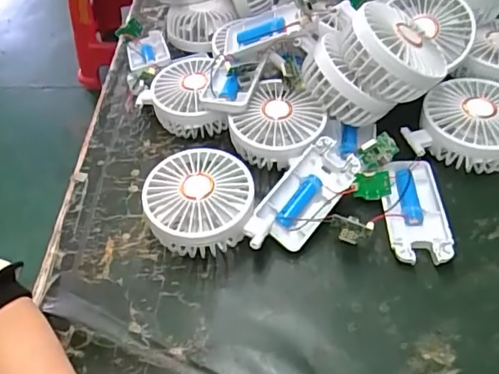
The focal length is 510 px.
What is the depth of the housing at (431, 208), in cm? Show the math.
Endpoints: (415, 160), (436, 266)
Real size ≈ 8.6 cm
Apparent size = √((436 - 415)² + (266 - 160)²) = 108 px
Distance from the camera = focal length × real size / apparent size = 510 × 8.6 / 108 = 40.6 cm
